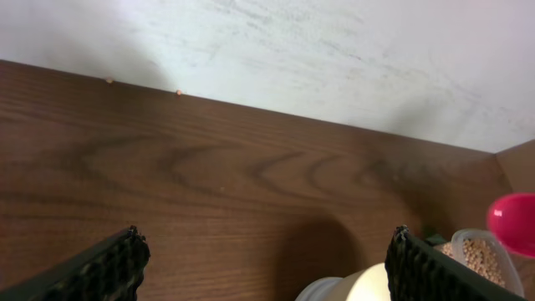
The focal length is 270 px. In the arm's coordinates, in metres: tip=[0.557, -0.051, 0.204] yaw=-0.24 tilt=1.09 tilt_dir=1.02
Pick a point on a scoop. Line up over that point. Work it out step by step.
Scoop: at (512, 211)
Spot straight below the gripper: (153, 288)
Error right in the image ~ 0.317 m
Error up in the image ~ 0.075 m
Image right, in the arm's axes = (cos(yaw), sin(yaw)) = (cos(-0.24), sin(-0.24)) = (0.971, -0.238)
Image up, in the arm's axes = (-sin(yaw), cos(yaw)) = (0.238, 0.971)
Move = error right * image right + error up * image up = 0.317 * (0.971, -0.238) + 0.075 * (0.238, 0.971) = (0.326, -0.003) m
Target = tip + move = (0.557, -0.051) + (0.326, -0.003) = (0.883, -0.054) m
Length of the move = sqrt(0.326**2 + (-0.003)**2) = 0.326 m
Lined up already (within 0.02 m)? 0.326 >= 0.02, so no
